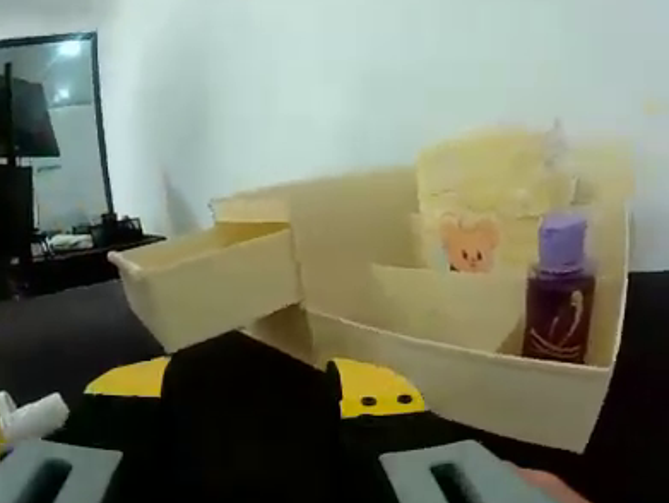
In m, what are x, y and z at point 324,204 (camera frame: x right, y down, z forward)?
(-0.008, -0.035, 0.269)

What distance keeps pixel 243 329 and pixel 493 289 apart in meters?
0.255

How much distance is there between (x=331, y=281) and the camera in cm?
28.3

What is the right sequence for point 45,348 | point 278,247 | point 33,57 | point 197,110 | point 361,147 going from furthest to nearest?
point 33,57
point 197,110
point 361,147
point 45,348
point 278,247

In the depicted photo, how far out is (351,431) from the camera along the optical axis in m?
0.075

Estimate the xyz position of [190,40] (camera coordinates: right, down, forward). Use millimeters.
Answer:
(-393, -601, 841)

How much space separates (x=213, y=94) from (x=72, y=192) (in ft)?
6.306

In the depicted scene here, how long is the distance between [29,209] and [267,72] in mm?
963

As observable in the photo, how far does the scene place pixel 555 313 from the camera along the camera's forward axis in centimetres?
16.0

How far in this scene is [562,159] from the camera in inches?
7.98

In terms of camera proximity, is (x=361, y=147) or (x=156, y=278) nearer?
(x=156, y=278)

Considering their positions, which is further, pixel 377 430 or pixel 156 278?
pixel 156 278

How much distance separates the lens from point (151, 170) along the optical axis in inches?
52.36

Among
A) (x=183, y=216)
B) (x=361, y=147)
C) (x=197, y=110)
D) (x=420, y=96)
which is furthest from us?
(x=183, y=216)

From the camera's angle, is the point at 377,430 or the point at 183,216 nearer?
the point at 377,430

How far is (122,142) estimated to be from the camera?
1664mm

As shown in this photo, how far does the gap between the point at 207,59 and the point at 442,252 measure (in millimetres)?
823

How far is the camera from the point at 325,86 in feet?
1.795

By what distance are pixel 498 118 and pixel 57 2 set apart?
2.604 meters

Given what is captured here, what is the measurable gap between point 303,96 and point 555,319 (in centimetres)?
55.6

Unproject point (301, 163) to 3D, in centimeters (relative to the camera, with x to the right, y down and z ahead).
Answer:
(-5.8, -16.0, 64.4)

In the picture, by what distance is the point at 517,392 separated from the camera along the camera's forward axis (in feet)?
0.515

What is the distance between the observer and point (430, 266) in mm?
286
